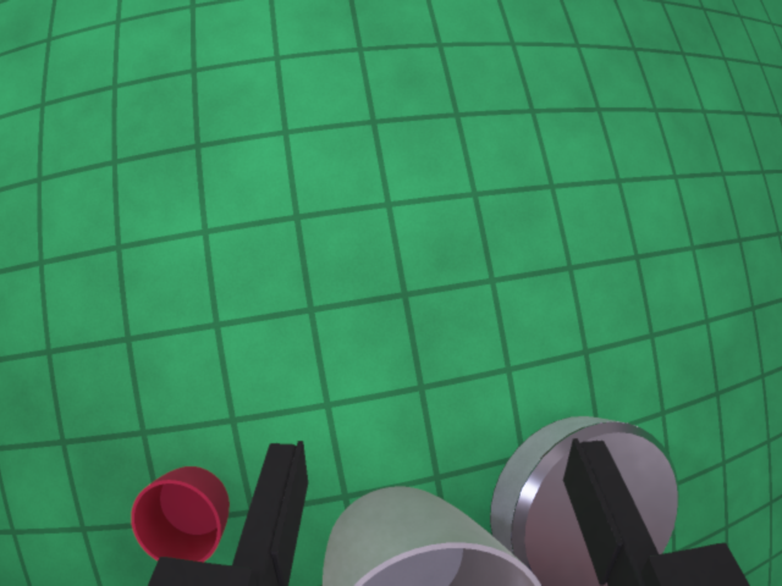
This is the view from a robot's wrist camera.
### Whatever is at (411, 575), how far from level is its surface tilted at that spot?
0 deg

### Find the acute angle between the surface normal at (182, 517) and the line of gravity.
0 deg

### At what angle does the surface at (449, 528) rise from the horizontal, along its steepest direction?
90 deg

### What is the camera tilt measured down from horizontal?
79 deg

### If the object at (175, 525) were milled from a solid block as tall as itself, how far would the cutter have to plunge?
1.3 in

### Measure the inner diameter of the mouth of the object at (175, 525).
1.3 in

